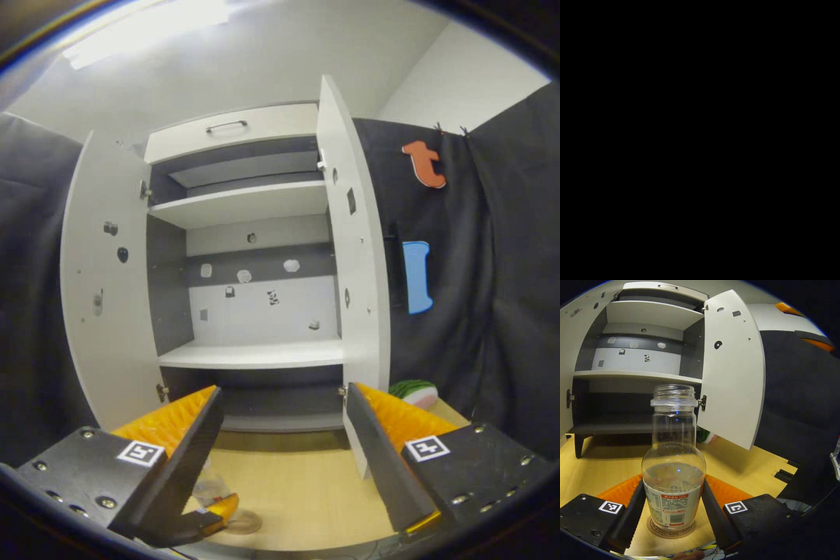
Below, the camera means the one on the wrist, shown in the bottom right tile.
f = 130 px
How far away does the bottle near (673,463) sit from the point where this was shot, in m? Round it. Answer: 0.10 metres
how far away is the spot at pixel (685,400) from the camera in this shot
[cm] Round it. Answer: 10 centimetres
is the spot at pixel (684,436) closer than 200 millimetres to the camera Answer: yes
